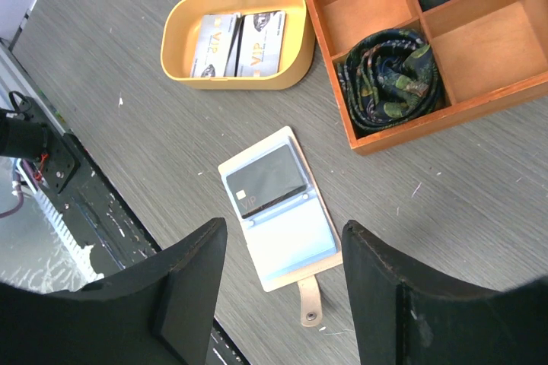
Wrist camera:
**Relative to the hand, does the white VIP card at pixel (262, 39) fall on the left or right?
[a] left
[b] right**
a

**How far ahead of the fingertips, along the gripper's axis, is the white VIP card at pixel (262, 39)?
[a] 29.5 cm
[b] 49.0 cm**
a

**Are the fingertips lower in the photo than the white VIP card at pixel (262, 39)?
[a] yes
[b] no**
a

